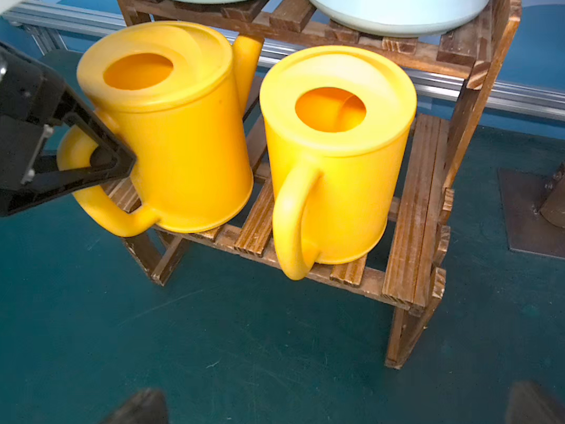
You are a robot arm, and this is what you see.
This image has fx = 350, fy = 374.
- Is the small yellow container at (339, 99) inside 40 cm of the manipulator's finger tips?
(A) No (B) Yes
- (B)
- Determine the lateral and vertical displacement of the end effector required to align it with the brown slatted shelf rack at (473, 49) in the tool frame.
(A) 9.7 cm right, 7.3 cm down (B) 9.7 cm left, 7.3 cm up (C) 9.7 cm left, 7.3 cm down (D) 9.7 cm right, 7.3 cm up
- (D)
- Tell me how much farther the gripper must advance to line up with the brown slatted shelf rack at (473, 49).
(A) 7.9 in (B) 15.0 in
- (A)
